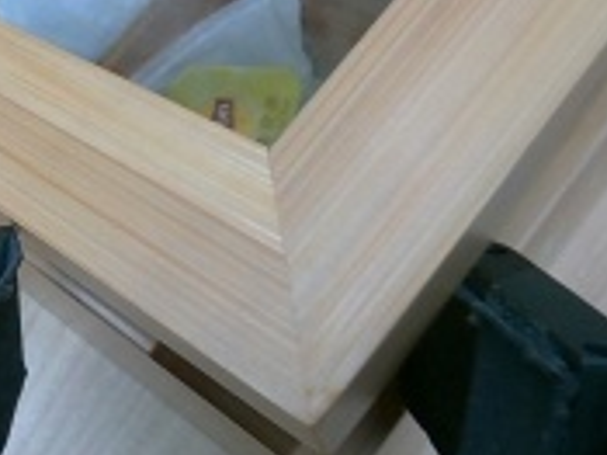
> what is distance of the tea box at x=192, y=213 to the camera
9.1 centimeters
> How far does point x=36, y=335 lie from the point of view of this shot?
19.6 centimeters
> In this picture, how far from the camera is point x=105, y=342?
17.2 centimeters
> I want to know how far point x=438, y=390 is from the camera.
9.8 centimeters
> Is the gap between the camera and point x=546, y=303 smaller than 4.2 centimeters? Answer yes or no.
No
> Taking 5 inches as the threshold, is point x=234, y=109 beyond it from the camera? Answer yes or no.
Yes
